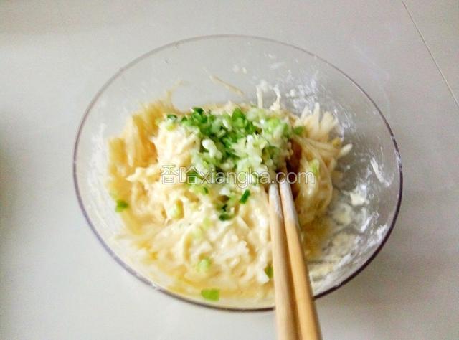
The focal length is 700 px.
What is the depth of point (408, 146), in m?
0.542
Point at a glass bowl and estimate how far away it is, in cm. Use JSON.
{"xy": [245, 76], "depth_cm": 54.6}
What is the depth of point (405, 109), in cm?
56.4
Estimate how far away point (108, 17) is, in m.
0.603
